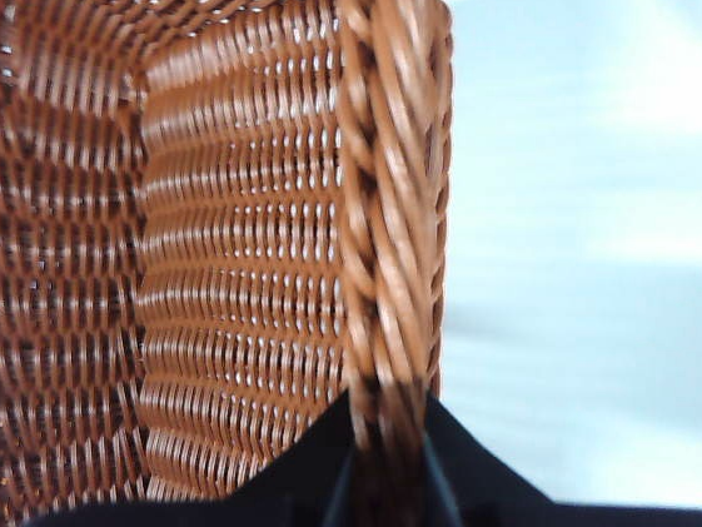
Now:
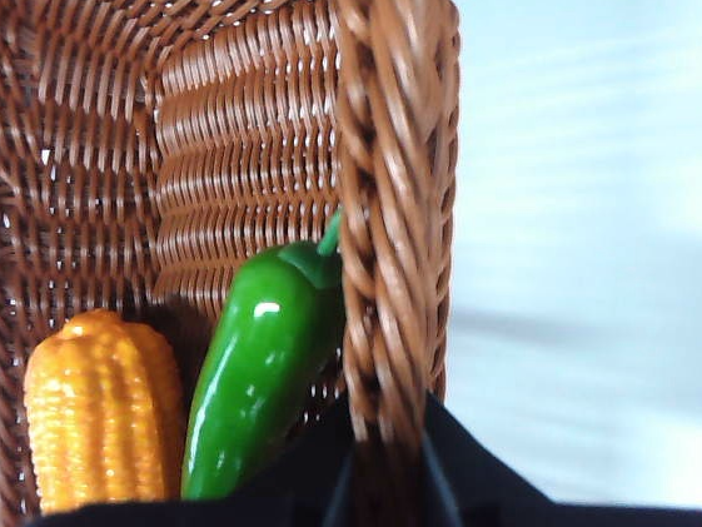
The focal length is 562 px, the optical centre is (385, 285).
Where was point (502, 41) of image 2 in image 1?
hidden
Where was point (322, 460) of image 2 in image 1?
on the gripper
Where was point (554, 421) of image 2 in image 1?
[469, 342]
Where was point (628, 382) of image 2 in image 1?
[531, 305]
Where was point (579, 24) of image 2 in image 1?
[502, 5]
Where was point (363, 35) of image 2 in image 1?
moved
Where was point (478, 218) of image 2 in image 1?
hidden
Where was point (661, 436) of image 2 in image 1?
[555, 348]
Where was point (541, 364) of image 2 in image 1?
[459, 294]
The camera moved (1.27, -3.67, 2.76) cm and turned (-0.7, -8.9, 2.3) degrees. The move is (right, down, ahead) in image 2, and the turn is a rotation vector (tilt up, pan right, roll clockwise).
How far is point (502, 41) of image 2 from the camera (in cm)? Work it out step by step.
Same point in image 1: hidden, so can't triangulate
Depth: about 28.8 cm
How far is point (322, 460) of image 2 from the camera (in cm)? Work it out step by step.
Same point in image 1: it moves with the camera, so can't triangulate
Depth: about 9.2 cm
